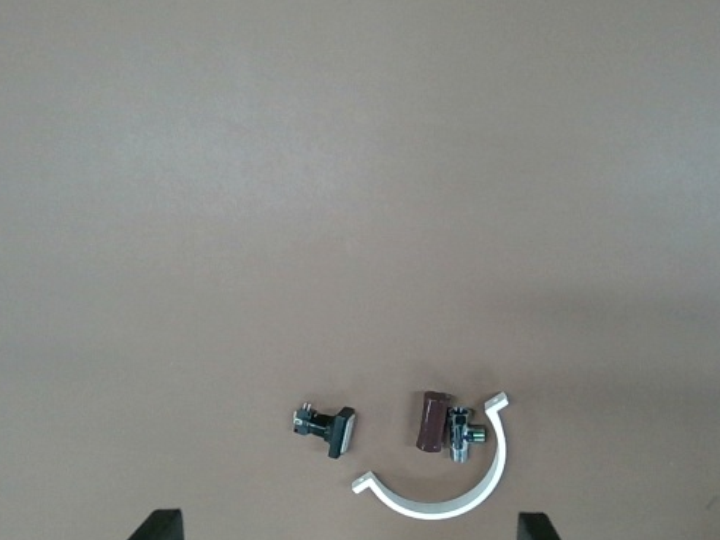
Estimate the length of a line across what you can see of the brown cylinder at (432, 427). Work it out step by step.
True size ≈ 6.5 cm
Edges: (429, 452), (438, 393)
Apparent size = √((438 - 429)² + (452 - 393)²) = 60 px
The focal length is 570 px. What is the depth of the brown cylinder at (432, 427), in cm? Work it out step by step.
Distance = focal length × true size / apparent size = 570 × 6.5 / 60 = 61.8 cm
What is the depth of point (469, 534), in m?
0.655
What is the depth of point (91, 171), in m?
0.597
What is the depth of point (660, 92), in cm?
55.0
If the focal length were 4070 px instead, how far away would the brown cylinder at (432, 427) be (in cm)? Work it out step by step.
Distance = focal length × true size / apparent size = 4070 × 6.5 / 60 = 440.9 cm
